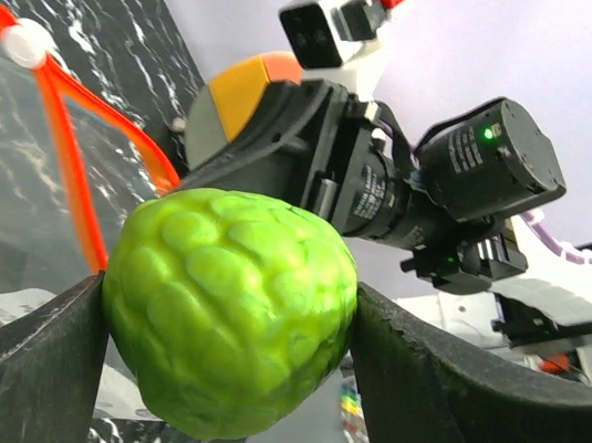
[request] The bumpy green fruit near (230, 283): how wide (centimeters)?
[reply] Somewhere near 6.4 centimeters.
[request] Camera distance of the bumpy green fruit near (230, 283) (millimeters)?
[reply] Estimated at 108 millimeters.
